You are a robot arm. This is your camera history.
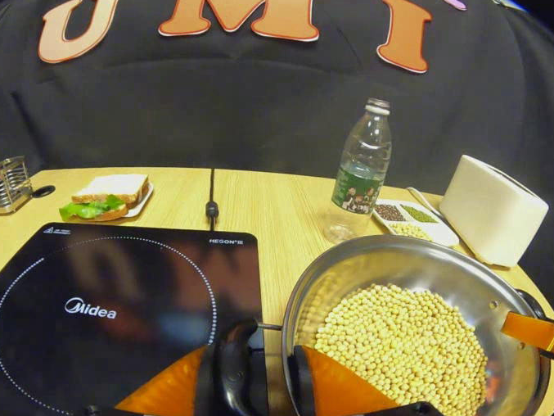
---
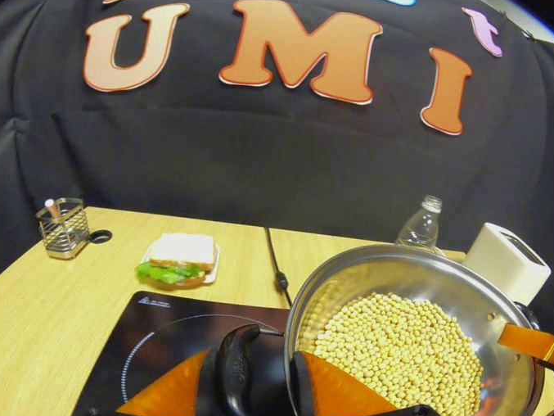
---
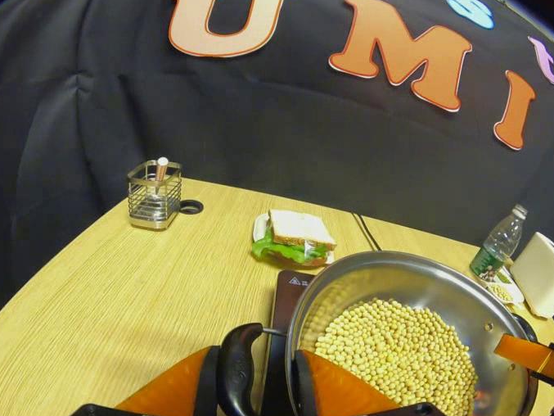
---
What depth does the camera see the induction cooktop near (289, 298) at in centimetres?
27.2 centimeters.
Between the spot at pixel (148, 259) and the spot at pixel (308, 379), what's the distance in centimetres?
31.6 centimeters.
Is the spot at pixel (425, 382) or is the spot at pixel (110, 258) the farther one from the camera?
The spot at pixel (110, 258).
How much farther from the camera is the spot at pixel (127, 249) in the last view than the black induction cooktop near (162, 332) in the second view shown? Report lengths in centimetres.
10.3 centimeters.
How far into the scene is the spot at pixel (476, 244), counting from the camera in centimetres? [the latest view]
73.0 centimeters.
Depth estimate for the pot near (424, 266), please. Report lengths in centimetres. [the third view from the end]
23.8 centimeters.
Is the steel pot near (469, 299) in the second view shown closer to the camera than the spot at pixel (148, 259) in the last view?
Yes.
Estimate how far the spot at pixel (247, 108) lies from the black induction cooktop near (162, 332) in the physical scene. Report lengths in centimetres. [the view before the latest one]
54.1 centimeters.
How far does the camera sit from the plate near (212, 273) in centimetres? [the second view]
42.2 centimeters.
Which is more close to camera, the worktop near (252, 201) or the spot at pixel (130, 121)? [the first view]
The worktop near (252, 201).
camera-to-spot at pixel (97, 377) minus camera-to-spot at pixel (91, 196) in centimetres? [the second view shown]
-50.1 centimeters.
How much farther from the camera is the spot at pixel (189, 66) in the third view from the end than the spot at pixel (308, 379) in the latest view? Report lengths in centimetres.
40.0 centimeters.
